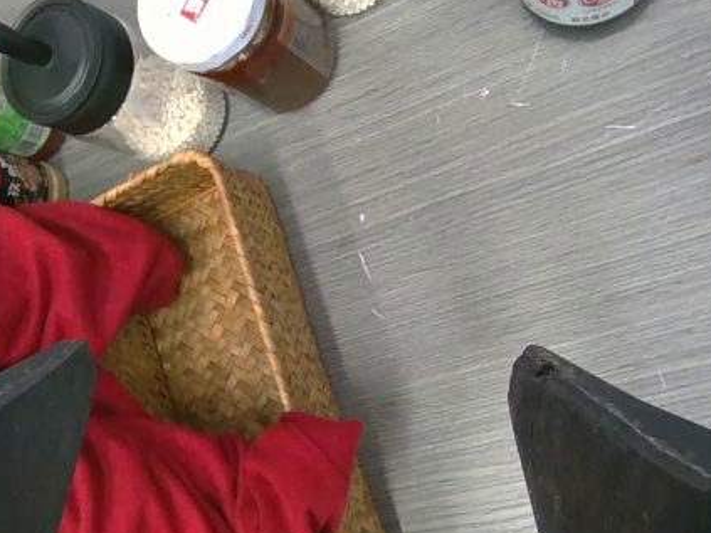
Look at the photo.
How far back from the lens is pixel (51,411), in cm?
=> I'd say 12.4 cm.
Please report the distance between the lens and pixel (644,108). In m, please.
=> It's about 0.338 m away.
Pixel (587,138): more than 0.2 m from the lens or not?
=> yep
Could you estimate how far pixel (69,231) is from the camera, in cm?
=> Looks like 35.7 cm.
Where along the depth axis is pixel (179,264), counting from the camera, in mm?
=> Approximately 389 mm.
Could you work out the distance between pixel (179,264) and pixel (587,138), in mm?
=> Roughly 216 mm in a straight line.
